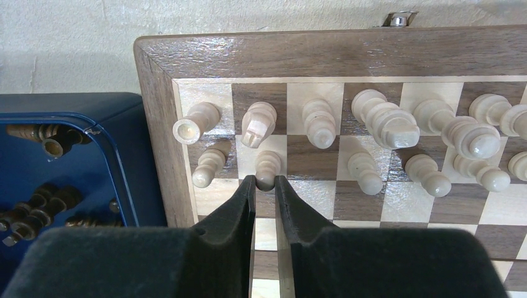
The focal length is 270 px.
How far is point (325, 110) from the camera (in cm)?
14.2
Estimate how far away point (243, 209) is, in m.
0.095
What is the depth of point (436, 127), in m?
0.130
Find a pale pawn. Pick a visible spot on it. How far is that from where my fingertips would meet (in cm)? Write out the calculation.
Where the fingertips would meet: pixel (265, 181), depth ≈ 15.0 cm
Pale pawn: pixel (421, 167), depth ≈ 14.9 cm
Ahead = object depth − fingertip depth = 14.9 − 15.0 = -0.1 cm
Right of the fingertips ≈ 8.7 cm
Down from the fingertips ≈ -0.7 cm
Distance = √(ahead² + right² + down²) = √((-0.1)² + 8.7² + (-0.7)²) = 8.7 cm
